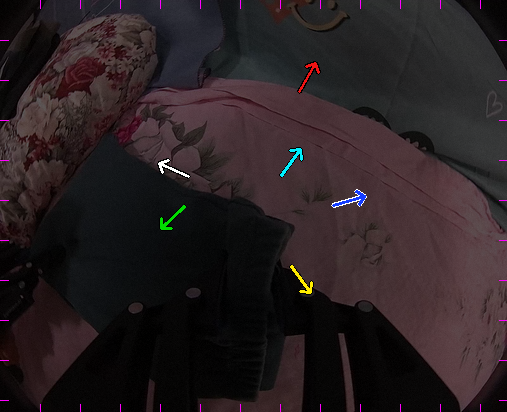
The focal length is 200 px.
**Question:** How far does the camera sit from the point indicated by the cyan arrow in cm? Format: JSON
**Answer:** {"result_cm": 20.2}

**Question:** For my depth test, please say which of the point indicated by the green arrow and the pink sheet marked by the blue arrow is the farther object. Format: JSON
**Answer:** {"result": "pink sheet marked by the blue arrow"}

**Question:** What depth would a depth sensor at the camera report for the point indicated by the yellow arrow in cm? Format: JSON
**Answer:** {"result_cm": 7.5}

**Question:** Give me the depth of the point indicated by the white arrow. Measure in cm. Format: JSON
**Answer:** {"result_cm": 19.4}

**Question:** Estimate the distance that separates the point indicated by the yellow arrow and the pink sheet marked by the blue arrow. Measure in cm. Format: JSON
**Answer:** {"result_cm": 14.1}

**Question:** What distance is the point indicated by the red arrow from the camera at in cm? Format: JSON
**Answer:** {"result_cm": 22.1}

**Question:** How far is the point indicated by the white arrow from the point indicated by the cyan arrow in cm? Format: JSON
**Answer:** {"result_cm": 15.4}

